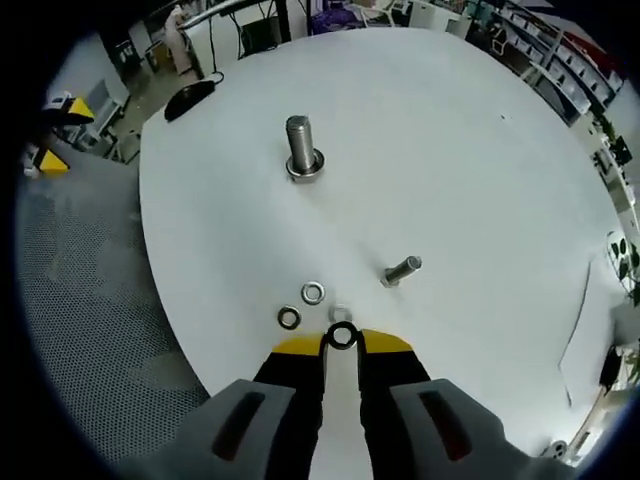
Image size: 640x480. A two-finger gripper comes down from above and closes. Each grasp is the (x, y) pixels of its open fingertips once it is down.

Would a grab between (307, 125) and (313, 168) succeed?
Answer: Yes

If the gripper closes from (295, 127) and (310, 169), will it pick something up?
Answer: Yes

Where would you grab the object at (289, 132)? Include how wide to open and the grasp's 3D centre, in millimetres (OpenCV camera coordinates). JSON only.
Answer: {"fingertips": [[268, 154], [336, 144]], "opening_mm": 60, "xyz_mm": [-27, -77, 168]}

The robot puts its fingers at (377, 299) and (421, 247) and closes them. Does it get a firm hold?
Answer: Yes

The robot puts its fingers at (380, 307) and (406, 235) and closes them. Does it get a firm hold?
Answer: Yes

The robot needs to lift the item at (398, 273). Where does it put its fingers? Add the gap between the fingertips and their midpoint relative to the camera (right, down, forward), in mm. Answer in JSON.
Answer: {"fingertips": [[373, 250], [425, 289]], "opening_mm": 47, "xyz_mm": [46, 22, 142]}

